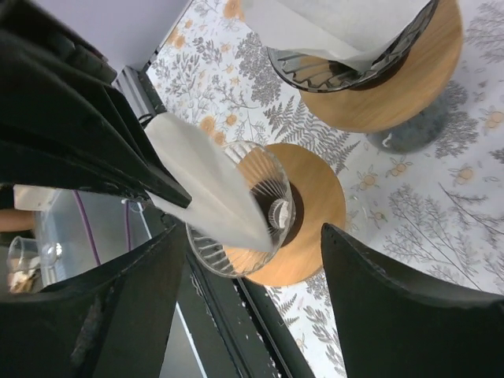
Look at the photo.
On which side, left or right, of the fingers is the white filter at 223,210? left
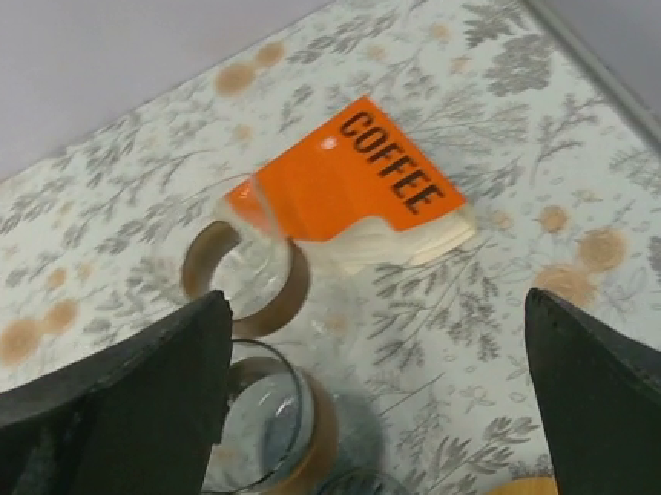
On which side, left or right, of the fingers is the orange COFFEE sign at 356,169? left
